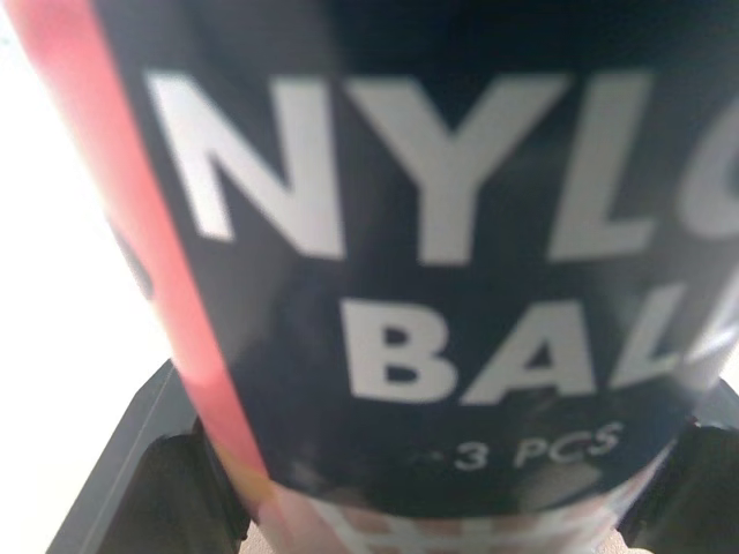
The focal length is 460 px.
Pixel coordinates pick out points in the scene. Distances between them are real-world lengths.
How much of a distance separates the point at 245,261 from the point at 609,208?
36mm

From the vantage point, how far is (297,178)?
0.139 feet

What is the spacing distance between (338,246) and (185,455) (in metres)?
0.038

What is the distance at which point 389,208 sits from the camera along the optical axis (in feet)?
0.139

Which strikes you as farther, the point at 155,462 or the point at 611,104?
the point at 155,462

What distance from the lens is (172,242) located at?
5.1cm

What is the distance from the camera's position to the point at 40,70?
0.047m

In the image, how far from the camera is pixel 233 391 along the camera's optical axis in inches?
2.36

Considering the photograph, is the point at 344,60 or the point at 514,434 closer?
the point at 344,60

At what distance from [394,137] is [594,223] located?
0.067 feet

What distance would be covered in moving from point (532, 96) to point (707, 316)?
0.036 meters

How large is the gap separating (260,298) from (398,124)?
0.97 inches

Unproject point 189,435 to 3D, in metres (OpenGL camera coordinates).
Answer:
(-0.024, -0.021, -0.060)

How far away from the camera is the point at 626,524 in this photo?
0.220 ft

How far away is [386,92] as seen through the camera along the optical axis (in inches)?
1.48

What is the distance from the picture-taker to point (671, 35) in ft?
0.114

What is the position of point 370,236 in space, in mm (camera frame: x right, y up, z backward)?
(0, 4, -44)

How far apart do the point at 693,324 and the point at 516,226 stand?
0.028 metres

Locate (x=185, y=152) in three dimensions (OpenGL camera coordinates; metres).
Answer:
(-0.018, 0.012, -0.044)

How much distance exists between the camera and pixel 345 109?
3.9 centimetres
